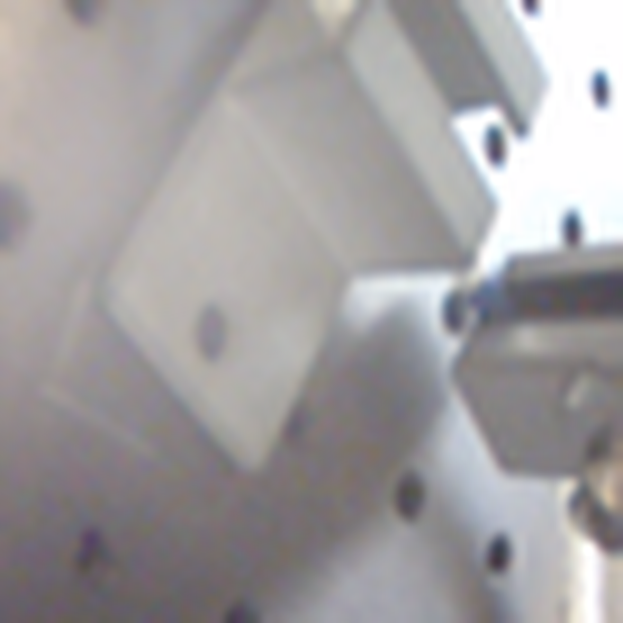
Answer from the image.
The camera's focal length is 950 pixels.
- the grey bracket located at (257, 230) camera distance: 13 cm
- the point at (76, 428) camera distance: 12 cm
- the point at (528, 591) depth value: 17 cm
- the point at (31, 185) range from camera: 11 cm
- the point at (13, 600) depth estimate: 11 cm
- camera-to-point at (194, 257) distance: 12 cm
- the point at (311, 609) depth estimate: 14 cm
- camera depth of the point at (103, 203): 12 cm
